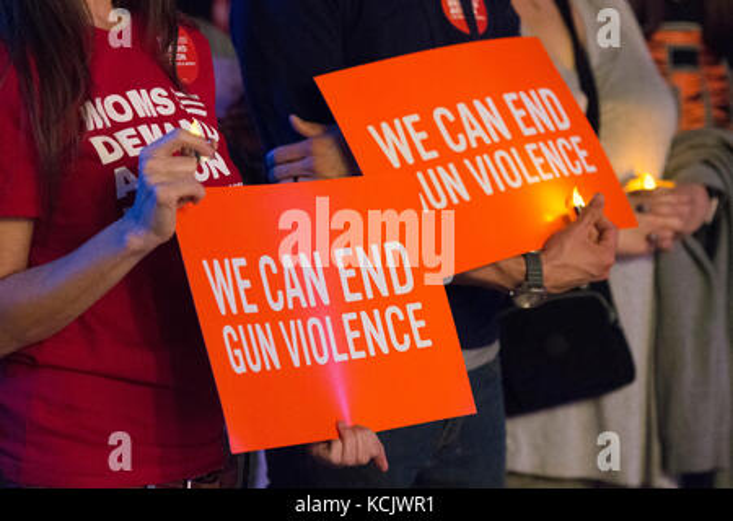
Prompt: the orange protest sign at column 479, row 142 broader than 0.7 m
Return a boolean.
Response: False

Prompt: The black handbag at column 562, row 352 less wide than 0.3 m? Return a boolean.
Response: True

Prompt: Using depth, how far is the wristwatch at column 531, row 284 from the blue jeans at column 419, row 451 (meters)?
Response: 0.24

